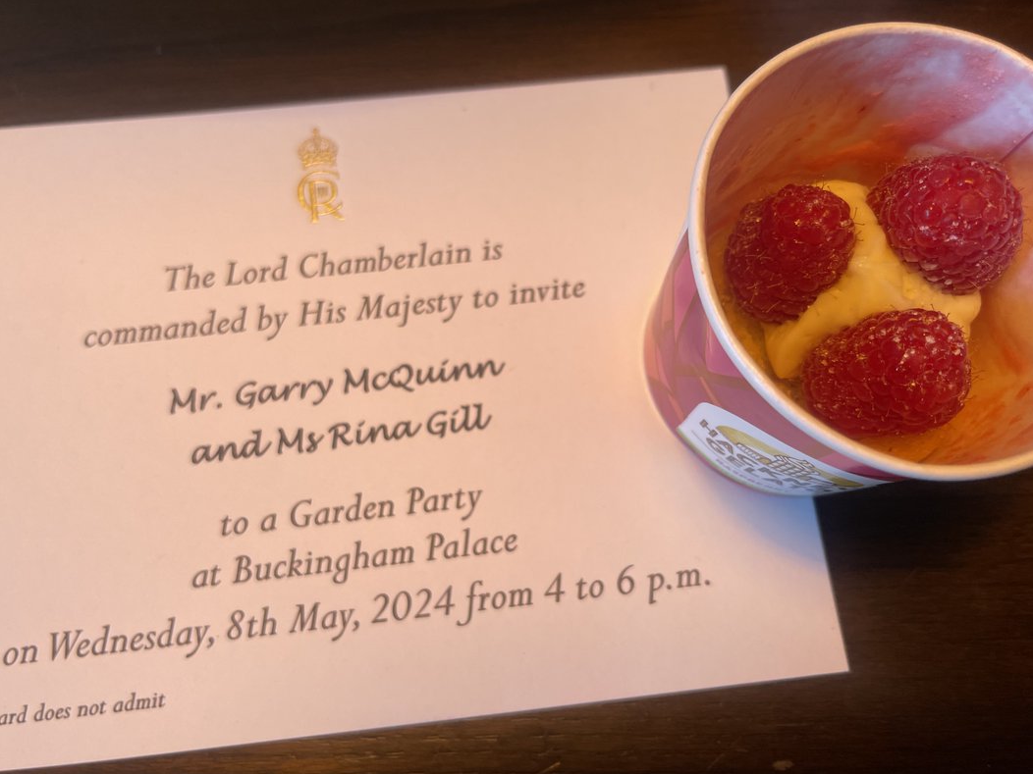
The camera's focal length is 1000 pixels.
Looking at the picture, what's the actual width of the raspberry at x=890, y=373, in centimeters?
2 cm
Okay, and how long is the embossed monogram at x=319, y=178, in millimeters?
19 mm
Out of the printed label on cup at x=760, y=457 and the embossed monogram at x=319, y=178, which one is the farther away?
the embossed monogram
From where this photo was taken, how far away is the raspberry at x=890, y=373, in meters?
0.15 m
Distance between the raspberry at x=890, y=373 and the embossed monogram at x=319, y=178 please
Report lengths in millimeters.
122 mm
